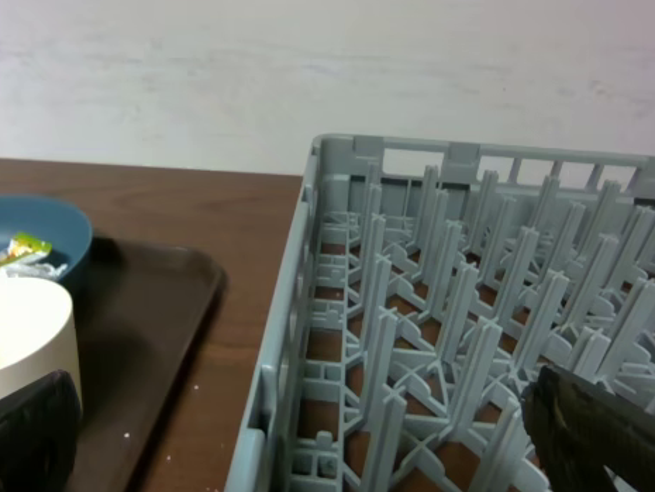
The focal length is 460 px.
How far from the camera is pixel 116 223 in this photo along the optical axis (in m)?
0.475

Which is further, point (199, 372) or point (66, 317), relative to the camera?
point (199, 372)

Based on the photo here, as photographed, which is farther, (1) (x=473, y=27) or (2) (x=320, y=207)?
(1) (x=473, y=27)

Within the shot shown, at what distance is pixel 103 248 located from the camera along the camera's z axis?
417 millimetres

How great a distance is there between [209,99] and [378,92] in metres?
0.208

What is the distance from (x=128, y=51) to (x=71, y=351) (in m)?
0.425

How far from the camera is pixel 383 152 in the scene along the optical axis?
459mm

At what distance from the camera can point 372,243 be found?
34.0 cm

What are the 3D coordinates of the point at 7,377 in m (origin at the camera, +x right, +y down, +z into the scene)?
(-0.145, 0.060, 0.197)

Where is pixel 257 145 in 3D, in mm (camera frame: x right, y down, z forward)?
(-92, -130, 589)

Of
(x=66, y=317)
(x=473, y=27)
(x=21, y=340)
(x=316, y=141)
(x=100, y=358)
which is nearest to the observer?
(x=66, y=317)

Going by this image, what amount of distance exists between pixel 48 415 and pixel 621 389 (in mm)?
347

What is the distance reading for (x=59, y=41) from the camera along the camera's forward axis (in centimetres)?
52.3

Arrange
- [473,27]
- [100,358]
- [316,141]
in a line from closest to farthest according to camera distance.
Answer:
1. [100,358]
2. [316,141]
3. [473,27]

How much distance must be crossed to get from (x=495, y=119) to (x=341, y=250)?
0.275 metres

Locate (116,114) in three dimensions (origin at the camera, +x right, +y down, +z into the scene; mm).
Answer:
(-273, -169, 569)

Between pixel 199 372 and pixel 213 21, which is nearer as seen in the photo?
pixel 199 372

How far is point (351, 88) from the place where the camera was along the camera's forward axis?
55.0 cm

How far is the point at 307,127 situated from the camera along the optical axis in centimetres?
57.5

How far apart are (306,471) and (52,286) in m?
0.172

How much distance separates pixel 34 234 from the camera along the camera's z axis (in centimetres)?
39.7

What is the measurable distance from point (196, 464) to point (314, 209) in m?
0.205

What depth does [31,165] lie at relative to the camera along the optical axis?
58.4 cm
